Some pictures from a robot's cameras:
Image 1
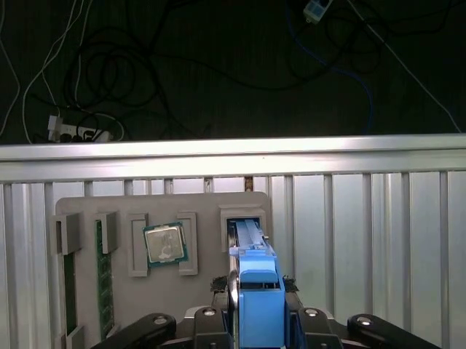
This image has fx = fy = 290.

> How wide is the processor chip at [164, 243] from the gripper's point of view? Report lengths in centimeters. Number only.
3.6
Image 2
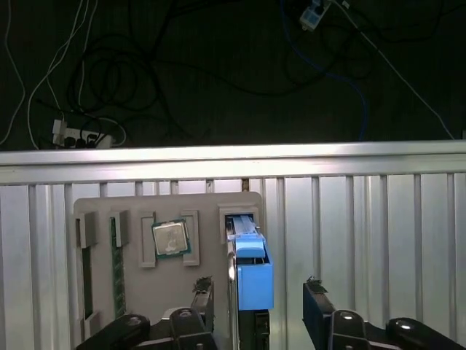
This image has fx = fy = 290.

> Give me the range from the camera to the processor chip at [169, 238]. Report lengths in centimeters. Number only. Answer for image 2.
30.1
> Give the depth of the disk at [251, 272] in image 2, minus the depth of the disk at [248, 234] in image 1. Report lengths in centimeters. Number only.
-2.7
